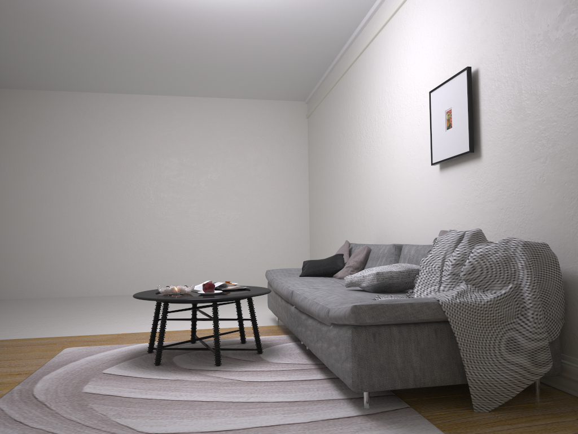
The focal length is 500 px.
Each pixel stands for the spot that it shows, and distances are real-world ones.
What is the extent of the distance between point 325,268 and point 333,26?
287 cm

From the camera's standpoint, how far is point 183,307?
6.19 m

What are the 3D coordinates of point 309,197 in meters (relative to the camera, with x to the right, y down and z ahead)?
(0.00, -0.34, 8.59)

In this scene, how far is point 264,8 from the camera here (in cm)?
519

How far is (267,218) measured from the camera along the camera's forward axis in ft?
27.7

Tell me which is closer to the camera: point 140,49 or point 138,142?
point 140,49

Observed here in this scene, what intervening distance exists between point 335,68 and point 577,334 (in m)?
5.19

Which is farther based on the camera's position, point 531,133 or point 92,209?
point 92,209

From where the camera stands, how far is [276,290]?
434cm

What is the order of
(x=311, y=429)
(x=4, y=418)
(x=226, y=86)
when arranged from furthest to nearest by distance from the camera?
(x=226, y=86), (x=4, y=418), (x=311, y=429)

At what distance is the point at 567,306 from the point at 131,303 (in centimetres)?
568

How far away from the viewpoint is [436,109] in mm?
3760

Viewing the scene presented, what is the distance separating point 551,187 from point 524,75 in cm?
69

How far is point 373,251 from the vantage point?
14.3 feet

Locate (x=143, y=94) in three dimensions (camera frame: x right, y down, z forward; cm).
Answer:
(-269, -199, 810)

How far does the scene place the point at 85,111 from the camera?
791 centimetres

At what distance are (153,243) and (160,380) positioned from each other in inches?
216

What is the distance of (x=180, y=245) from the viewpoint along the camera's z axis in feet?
26.6

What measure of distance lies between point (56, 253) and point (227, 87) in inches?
145

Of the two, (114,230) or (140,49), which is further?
(114,230)

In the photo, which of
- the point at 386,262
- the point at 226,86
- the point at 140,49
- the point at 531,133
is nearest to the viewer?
the point at 531,133

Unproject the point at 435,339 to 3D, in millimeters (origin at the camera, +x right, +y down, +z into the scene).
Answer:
(583, 560, 2303)

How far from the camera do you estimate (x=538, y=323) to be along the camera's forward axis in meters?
2.26
